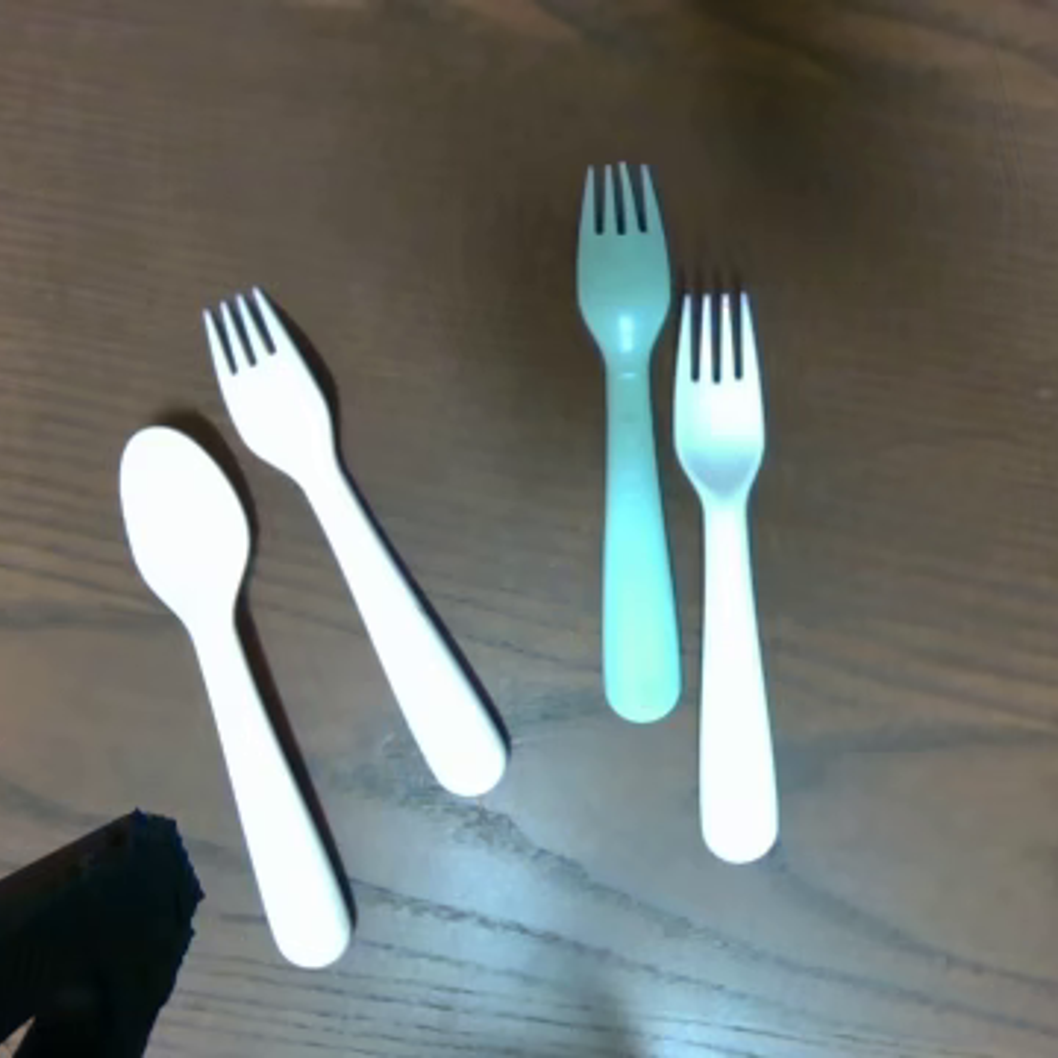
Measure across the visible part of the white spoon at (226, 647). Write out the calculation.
Real span ≈ 16.2 cm
Opposite edges: (153, 427), (331, 962)
Span in the image = √((331 − 153)² + (962 − 427)²) = 564 px
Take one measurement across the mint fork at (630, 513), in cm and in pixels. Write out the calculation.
Real span ≈ 16.0 cm
Opposite edges: (620, 165), (636, 720)
Span in the image = √((636 − 620)² + (720 − 165)²) = 555 px
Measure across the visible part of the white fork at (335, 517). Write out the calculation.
Real span ≈ 15.9 cm
Opposite edges: (224, 303), (478, 793)
Span in the image = √((478 − 224)² + (793 − 303)²) = 552 px
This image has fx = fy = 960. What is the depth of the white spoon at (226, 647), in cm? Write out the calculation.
Depth = focal length × real span / span in the image = 960 × 16.2 / 564 = 27.6 cm
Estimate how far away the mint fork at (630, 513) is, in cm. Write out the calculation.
Depth = focal length × real span / span in the image = 960 × 16.0 / 555 = 27.7 cm
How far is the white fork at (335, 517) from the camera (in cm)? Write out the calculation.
Depth = focal length × real span / span in the image = 960 × 15.9 / 552 = 27.7 cm
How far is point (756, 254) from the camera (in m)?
0.28
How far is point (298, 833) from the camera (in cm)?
27.5
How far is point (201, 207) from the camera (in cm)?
27.5
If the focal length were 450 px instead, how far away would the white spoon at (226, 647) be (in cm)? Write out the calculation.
Depth = focal length × real span / span in the image = 450 × 16.2 / 564 = 12.9 cm
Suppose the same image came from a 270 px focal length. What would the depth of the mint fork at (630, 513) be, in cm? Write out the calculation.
Depth = focal length × real span / span in the image = 270 × 16.0 / 555 = 7.8 cm
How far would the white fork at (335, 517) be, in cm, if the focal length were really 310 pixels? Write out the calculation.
Depth = focal length × real span / span in the image = 310 × 15.9 / 552 = 8.9 cm
